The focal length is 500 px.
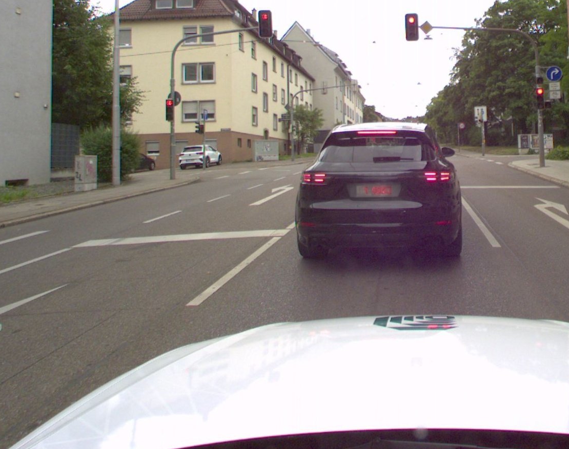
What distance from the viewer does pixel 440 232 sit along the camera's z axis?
524 centimetres

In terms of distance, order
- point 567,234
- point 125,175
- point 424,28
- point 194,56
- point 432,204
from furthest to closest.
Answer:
1. point 194,56
2. point 125,175
3. point 424,28
4. point 567,234
5. point 432,204

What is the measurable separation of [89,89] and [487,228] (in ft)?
60.2

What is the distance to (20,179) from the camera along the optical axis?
1914 cm

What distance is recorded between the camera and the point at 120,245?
8.41m

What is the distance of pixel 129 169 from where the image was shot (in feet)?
67.1

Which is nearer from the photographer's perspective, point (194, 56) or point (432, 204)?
point (432, 204)

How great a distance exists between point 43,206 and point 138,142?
22.0ft

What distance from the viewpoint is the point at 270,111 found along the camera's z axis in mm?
48441

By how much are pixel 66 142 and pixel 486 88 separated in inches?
1347

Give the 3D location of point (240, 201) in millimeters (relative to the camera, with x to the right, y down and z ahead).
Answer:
(-966, -587, 12835)

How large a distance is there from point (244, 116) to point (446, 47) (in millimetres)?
24711

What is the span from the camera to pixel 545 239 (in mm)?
6523

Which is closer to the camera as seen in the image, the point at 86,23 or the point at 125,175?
the point at 125,175

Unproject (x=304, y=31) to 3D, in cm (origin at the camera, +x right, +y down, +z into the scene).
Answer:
(259, -2626, 6707)

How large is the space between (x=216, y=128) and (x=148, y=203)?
25.8 m

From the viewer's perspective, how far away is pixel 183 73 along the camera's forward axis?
3924 cm

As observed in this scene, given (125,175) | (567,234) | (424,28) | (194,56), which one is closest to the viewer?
(567,234)

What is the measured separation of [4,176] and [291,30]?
55.7m

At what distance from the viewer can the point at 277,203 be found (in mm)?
11626

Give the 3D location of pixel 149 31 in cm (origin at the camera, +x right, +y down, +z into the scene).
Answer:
(-1007, -1464, 3961)

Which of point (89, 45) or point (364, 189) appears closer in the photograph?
point (364, 189)

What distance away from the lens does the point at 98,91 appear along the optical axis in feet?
71.3
